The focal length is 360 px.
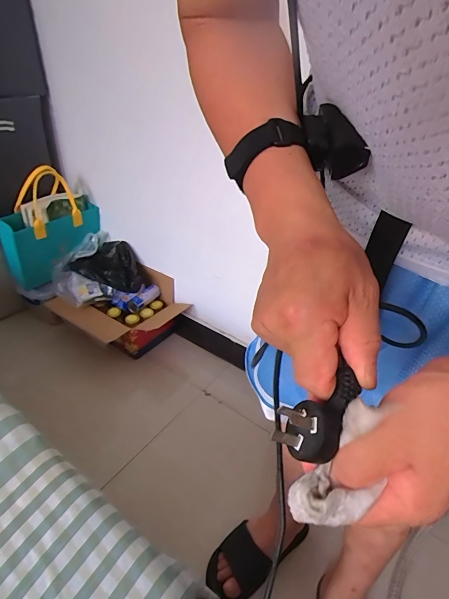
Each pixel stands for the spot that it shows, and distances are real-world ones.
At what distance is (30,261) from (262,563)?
3.961 feet

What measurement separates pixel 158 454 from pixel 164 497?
0.121 metres

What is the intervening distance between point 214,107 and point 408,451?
1.003 feet

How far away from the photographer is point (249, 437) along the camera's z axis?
1102 millimetres

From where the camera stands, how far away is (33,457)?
516mm

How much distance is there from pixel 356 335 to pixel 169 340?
1.205m

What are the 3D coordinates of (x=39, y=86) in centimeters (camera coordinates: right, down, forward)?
(-70.6, -81.1, 136.5)

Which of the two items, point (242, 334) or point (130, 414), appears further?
point (242, 334)

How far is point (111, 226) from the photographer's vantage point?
1.475m

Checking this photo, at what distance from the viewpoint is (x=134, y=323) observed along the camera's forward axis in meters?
1.279

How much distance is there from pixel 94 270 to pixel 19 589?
1118 millimetres

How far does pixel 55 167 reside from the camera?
4.706 feet

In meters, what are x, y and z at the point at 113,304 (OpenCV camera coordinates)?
(-0.425, 0.021, 1.372)

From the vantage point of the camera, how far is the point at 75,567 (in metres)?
0.417

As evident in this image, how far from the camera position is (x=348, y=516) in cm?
20.1

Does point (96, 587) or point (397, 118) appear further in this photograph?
point (96, 587)

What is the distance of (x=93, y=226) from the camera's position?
4.745 feet

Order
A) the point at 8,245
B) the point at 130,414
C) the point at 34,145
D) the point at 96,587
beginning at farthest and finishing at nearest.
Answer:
the point at 34,145 > the point at 8,245 > the point at 130,414 > the point at 96,587

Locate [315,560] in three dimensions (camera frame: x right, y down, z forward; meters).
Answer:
(0.206, 0.592, 0.810)

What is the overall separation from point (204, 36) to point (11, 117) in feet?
4.287

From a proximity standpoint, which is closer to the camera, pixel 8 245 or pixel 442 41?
pixel 442 41

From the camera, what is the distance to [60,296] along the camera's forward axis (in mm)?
1369

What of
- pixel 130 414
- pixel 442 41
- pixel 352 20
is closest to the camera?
pixel 442 41
